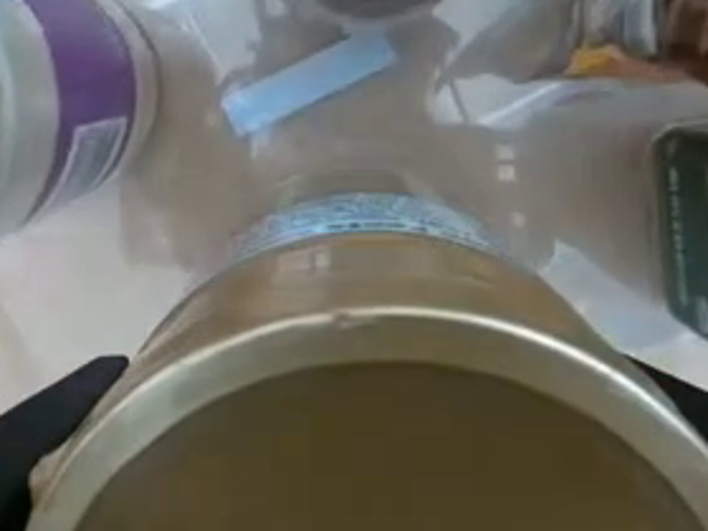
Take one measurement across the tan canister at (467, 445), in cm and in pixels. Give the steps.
Actual span ≈ 4.6 cm
Endpoints: (67, 445), (706, 445)
Span in the image = 706 - 67 = 639 px
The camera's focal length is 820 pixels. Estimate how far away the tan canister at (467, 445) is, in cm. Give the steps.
Distance from the camera = focal length * actual span / span in the image = 820 * 4.6 / 639 = 5.9 cm
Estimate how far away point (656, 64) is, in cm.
11.1
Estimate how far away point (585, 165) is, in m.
0.18
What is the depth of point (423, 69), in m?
0.18
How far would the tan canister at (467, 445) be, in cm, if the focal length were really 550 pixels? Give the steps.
Distance from the camera = focal length * actual span / span in the image = 550 * 4.6 / 639 = 4.0 cm
